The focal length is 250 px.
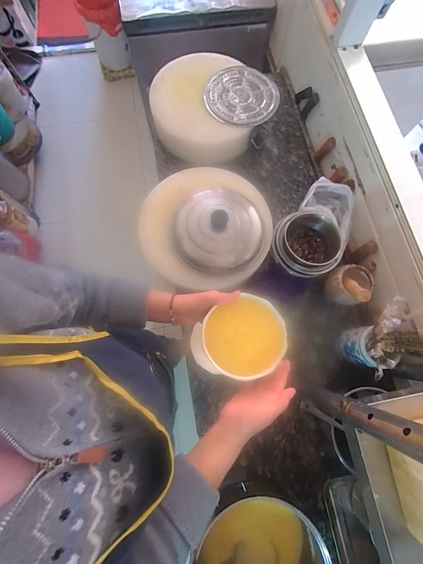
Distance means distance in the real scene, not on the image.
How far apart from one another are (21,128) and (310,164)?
1.771 m

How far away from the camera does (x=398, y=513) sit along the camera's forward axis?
336 millimetres

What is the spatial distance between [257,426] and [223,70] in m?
1.035

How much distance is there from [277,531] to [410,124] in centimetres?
167.3

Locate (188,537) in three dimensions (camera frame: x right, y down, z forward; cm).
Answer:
(-2.9, 32.6, 31.3)

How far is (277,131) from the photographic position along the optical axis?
2.905 ft

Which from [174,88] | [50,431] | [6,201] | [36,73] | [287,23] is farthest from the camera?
[36,73]

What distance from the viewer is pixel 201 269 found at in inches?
26.12

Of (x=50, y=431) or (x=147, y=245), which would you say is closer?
(x=50, y=431)

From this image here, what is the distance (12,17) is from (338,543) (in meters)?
3.184

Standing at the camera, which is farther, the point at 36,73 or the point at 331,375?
the point at 36,73

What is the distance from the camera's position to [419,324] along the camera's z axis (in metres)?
0.526

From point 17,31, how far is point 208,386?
2715mm

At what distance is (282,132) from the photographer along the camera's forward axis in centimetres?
89.2

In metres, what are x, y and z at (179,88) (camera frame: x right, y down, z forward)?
(-0.108, -0.657, 0.832)

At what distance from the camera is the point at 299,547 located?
0.561m

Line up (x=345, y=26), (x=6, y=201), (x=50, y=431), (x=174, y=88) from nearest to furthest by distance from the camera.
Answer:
1. (x=50, y=431)
2. (x=345, y=26)
3. (x=174, y=88)
4. (x=6, y=201)

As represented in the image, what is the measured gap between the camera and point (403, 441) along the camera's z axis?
27.3 centimetres

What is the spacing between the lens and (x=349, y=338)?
65.5cm

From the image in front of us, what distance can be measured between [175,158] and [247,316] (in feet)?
2.217

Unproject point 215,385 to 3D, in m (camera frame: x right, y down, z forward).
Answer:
(0.011, 0.281, 0.665)

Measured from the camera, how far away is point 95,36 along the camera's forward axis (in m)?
1.675

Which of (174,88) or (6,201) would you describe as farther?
(6,201)
